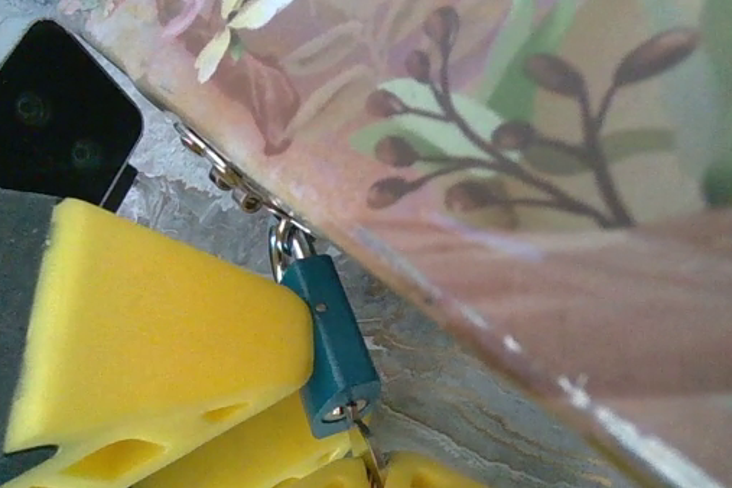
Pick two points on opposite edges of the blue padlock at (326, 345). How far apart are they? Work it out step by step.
Real size ≈ 2.7 cm
Endpoints: (298, 253), (346, 408)
Size in the image = √((346 - 298)² + (408 - 253)²) = 162 px
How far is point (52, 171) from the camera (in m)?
0.14
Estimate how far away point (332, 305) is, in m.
0.09
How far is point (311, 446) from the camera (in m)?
0.11
